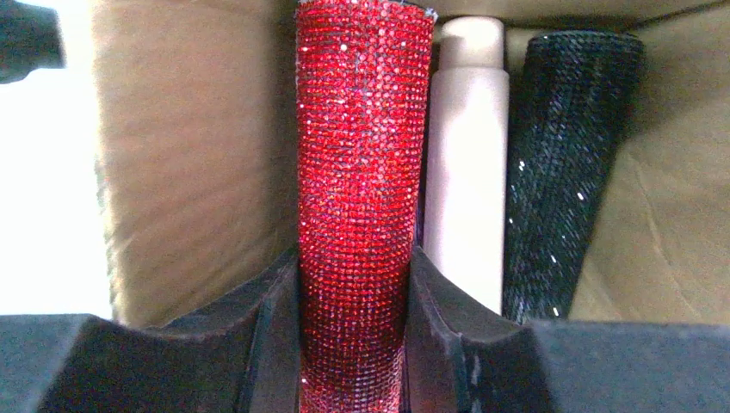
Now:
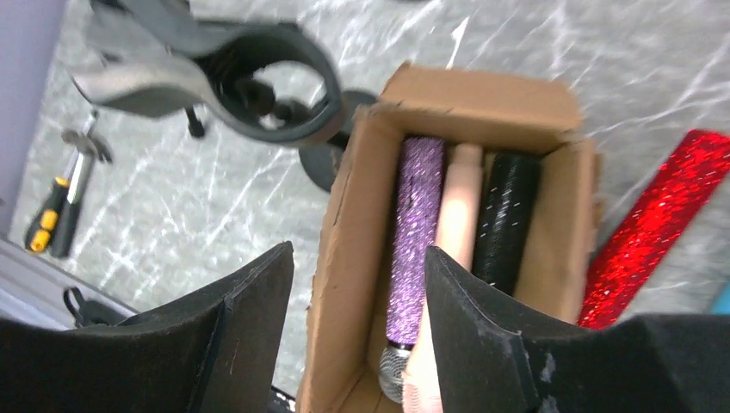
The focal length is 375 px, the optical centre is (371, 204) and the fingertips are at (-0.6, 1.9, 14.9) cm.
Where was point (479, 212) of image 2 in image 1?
[506, 163]
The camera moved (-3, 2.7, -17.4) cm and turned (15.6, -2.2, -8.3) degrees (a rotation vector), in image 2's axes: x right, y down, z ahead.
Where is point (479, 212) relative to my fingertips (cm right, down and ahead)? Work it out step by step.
Match in image 1: (506, 163)
Lens distortion: small
Without the rotation = (506, 163) rotated by (-15.6, 2.2, 8.3) degrees = (522, 287)
Disparity in y = 287 - 212 = 75 px
Pixels from centre = 287 - 204 = 83 px
Depth = (focal length * move down - pixels from centre * move ahead) / disparity = (375 * 2.7 - 83 * (-17.4)) / 75 = (1012.5 - (-1444.2)) / 75 = 2456.7 / 75 = 32.8 cm
Right of the camera = (x - centre x) * depth / focal length = (479 - 371) * 32.8 / 375 = 9.4 cm
Down from the camera = (y - centre y) * depth / focal length = (212 - 204) * 32.8 / 375 = 0.7 cm
Offset = (right, down, depth) - fingertips = (9.4, 0.7, 32.8) - (-0.6, 1.9, 14.9) = (10.0, -1.2, 17.9) cm
Between the fingers? no
